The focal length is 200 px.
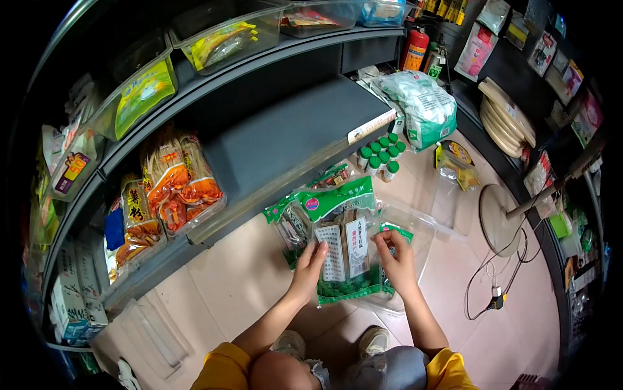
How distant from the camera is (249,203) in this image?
22.94 inches

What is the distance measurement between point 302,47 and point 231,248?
2.150 feet

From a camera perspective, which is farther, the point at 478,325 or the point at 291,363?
the point at 478,325

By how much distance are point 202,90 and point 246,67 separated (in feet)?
0.306

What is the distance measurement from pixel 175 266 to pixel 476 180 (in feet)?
4.581

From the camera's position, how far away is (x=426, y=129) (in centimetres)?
73.4

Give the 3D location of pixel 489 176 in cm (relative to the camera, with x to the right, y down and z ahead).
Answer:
(100.3, -10.5, 79.1)

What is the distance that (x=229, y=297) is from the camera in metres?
0.594

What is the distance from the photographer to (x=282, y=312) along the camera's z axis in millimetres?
291

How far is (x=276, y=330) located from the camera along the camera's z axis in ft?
0.918

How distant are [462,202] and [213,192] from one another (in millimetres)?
961

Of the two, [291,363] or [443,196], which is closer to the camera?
[291,363]

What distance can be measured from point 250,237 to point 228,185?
19.9cm

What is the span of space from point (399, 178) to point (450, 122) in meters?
0.409

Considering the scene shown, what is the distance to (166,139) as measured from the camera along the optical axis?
37.3 centimetres

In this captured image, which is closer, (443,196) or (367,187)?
(367,187)

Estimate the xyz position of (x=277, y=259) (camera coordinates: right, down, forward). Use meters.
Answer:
(-0.118, 0.216, 0.649)

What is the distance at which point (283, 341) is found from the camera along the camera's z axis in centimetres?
47.1

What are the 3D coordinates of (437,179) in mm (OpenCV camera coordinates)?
(561, -71, 767)

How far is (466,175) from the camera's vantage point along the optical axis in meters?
0.752

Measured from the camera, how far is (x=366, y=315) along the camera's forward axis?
55.7cm
